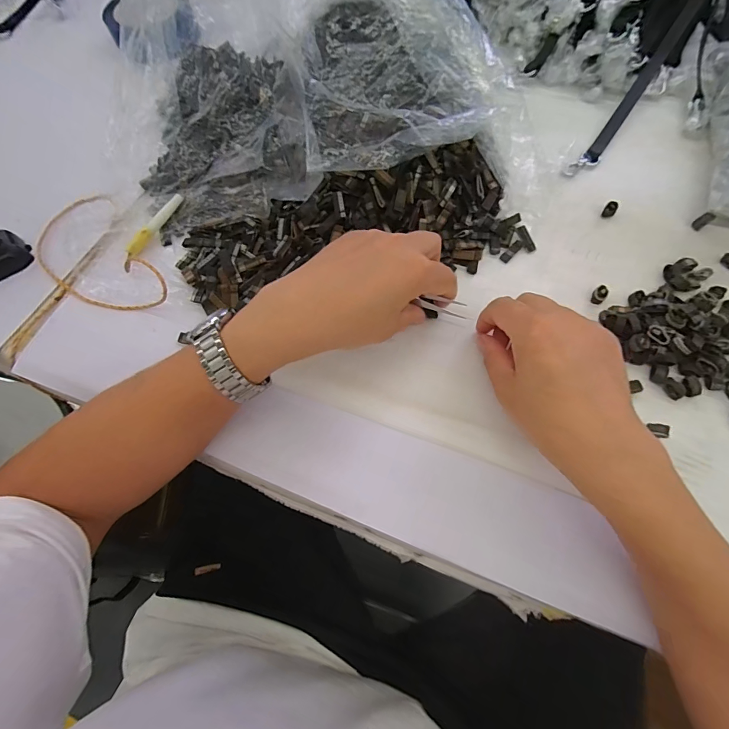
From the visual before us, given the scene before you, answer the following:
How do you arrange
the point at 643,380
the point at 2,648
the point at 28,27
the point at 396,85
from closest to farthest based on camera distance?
the point at 2,648 < the point at 643,380 < the point at 396,85 < the point at 28,27

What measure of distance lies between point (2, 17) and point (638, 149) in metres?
0.92

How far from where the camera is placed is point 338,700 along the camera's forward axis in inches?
11.80

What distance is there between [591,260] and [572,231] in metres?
0.04

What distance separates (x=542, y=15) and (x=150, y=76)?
18.26 inches

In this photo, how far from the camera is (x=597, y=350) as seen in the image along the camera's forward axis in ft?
0.85

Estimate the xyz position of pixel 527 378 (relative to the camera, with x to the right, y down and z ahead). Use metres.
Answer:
(0.110, 0.009, 0.261)

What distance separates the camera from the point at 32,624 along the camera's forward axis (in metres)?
0.21

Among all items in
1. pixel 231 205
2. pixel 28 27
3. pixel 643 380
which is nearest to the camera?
pixel 643 380

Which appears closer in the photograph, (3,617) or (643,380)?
(3,617)

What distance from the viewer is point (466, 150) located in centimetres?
38.7

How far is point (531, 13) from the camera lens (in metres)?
0.47

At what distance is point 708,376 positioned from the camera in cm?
33.0

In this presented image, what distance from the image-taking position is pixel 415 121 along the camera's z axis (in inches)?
13.62

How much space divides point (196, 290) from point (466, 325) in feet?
0.86

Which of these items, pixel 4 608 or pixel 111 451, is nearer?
pixel 4 608

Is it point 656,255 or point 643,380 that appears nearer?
point 643,380

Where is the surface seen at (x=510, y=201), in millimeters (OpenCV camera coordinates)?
(153, -171, 406)

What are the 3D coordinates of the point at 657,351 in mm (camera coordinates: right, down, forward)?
(248, -11, 328)

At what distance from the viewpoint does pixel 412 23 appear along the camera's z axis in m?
0.37

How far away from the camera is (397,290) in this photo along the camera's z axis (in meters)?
0.28

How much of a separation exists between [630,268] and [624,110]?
21.9cm

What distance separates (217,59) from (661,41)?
20.14 inches
